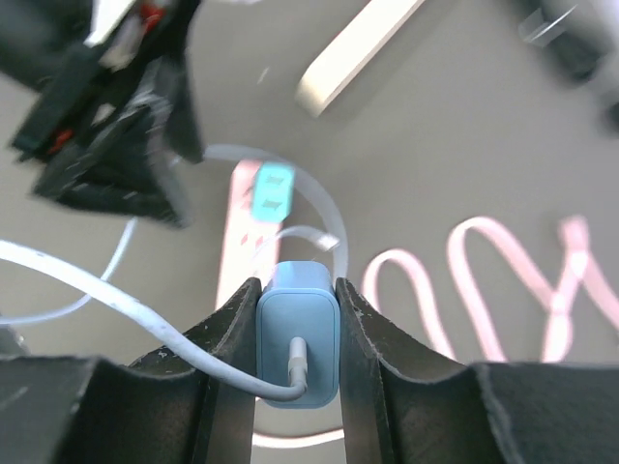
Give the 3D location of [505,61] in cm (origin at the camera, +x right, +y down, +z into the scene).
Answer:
(21.3, -18.9, 40.7)

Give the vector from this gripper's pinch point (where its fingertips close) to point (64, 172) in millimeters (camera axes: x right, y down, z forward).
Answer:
(-111, -49, 26)

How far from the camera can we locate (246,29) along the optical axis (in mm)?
353

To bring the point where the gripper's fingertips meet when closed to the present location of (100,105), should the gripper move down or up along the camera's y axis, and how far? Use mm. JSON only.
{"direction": "up", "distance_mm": 81}

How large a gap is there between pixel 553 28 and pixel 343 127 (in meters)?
0.251

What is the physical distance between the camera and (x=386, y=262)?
37.5 centimetres

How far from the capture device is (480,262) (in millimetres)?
395

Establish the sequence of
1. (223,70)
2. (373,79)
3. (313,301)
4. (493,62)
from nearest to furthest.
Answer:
(313,301)
(223,70)
(373,79)
(493,62)

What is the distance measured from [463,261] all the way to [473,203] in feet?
0.203

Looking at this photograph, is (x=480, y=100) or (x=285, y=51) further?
(x=480, y=100)

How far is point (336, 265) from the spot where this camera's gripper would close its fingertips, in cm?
21.8

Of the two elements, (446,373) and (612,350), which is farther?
(612,350)

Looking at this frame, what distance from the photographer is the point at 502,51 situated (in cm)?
40.6

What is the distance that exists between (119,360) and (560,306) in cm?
45.0

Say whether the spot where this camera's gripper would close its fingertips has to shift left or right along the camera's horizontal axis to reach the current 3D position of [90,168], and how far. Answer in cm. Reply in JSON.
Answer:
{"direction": "left", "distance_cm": 10.3}

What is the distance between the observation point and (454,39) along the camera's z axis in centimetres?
39.5

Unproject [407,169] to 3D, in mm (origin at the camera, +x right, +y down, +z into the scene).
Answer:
(99, -66, 382)

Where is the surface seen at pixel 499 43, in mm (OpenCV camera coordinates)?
(206, -207, 406)

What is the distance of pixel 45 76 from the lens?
16.0 centimetres

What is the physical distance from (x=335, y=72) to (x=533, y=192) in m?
0.257

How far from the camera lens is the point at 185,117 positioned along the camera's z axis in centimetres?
24.9

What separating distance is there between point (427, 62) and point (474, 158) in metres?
0.110

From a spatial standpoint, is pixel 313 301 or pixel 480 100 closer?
pixel 313 301

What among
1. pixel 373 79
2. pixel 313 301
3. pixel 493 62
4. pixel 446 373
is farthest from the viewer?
pixel 493 62

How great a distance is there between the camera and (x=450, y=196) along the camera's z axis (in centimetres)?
39.1

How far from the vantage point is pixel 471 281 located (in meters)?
0.392

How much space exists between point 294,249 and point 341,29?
0.730ft
